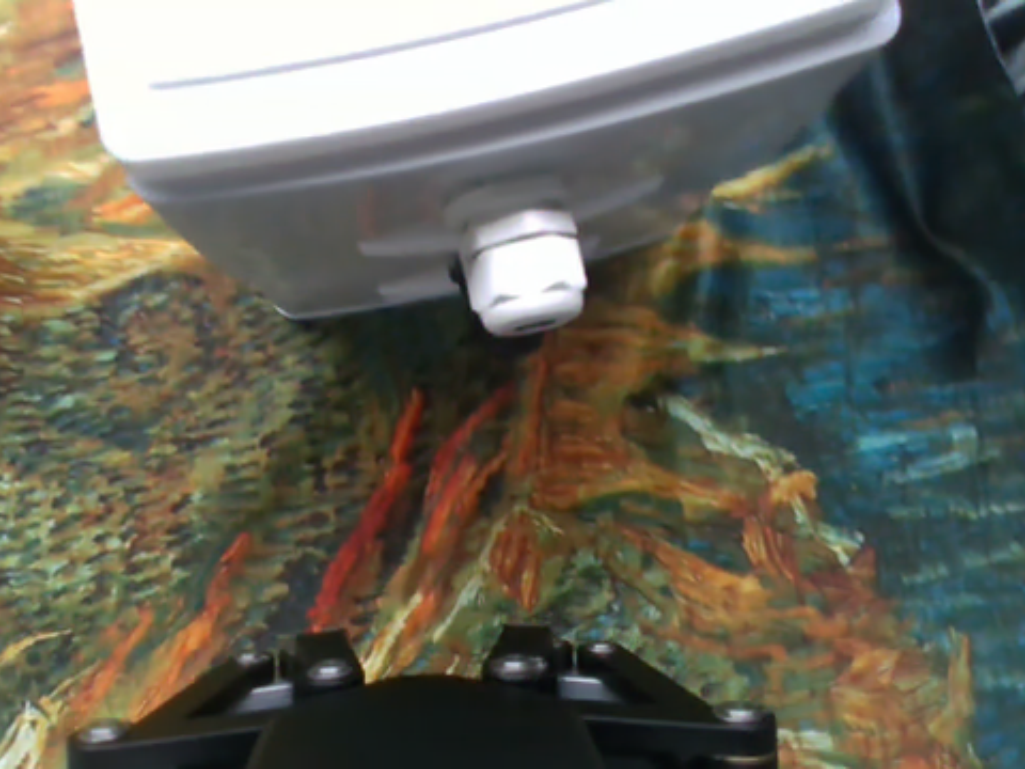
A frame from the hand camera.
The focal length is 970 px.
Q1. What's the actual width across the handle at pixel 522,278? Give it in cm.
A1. around 2.8 cm

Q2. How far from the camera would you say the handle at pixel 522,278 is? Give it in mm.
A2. around 225 mm

